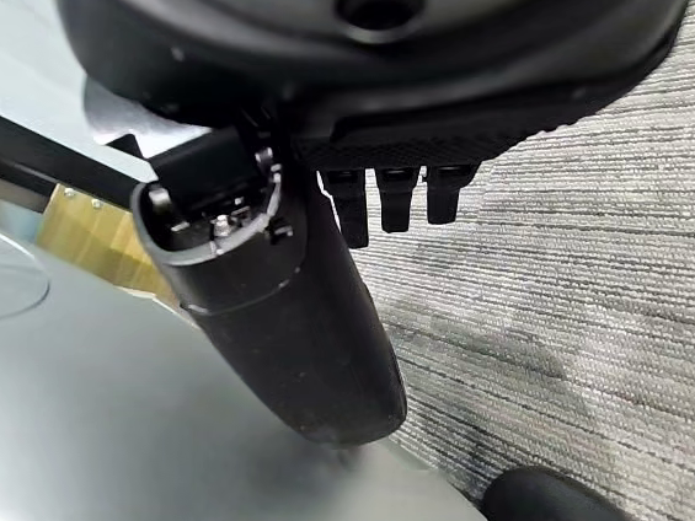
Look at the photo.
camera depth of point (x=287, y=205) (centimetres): 6
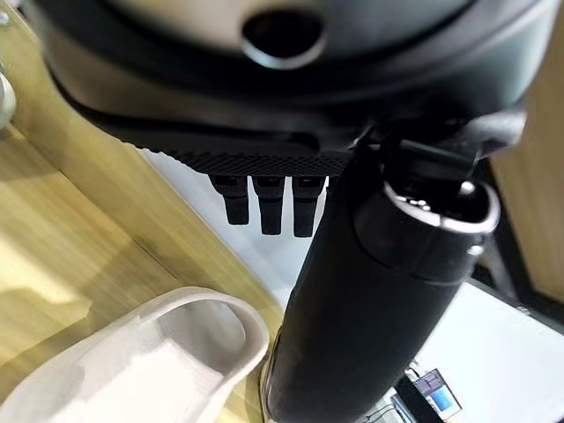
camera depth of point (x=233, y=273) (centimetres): 38
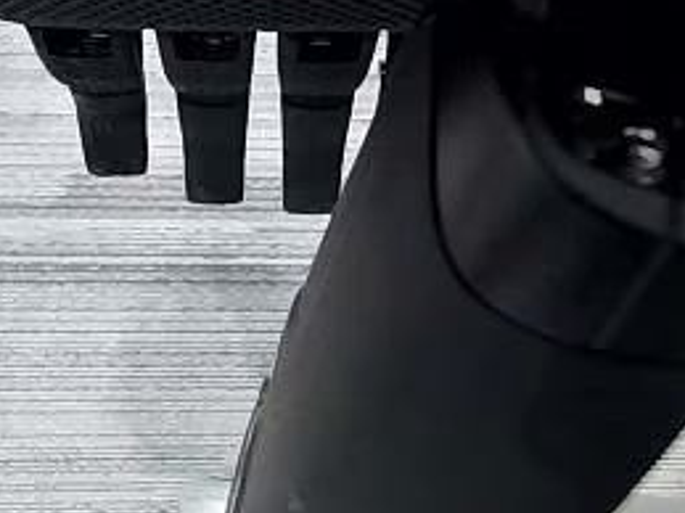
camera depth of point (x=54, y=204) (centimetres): 51
